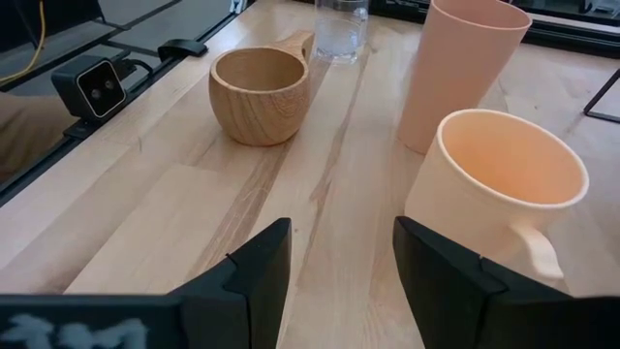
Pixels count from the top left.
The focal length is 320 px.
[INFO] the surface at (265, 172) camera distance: 28.0 cm
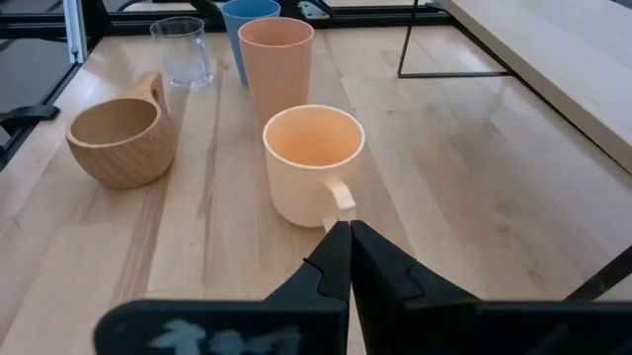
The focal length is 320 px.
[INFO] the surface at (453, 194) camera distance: 34.8 cm
